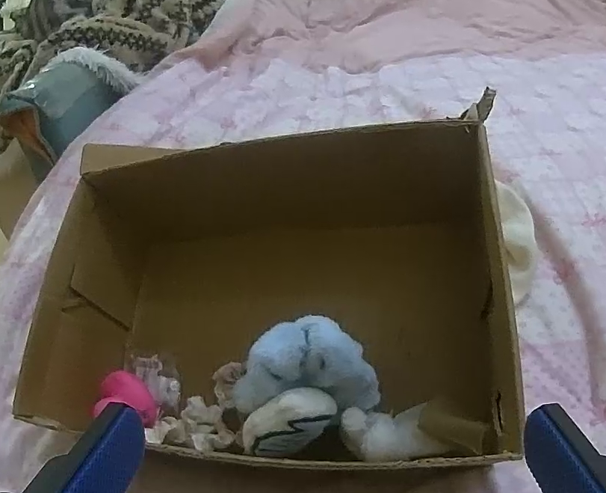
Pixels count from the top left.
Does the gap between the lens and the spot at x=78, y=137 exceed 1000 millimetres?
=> No.
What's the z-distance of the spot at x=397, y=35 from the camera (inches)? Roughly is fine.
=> The spot at x=397, y=35 appears at a camera distance of 43 inches.
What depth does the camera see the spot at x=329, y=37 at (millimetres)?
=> The z-distance from the camera to the spot at x=329, y=37 is 1185 millimetres.
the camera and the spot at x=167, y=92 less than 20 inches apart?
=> No.
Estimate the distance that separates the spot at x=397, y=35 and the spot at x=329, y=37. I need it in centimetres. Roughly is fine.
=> Measured in 3D, the distance from the spot at x=397, y=35 to the spot at x=329, y=37 is 20 centimetres.
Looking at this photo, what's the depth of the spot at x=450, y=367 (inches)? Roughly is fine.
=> The z-distance from the camera to the spot at x=450, y=367 is 11 inches.
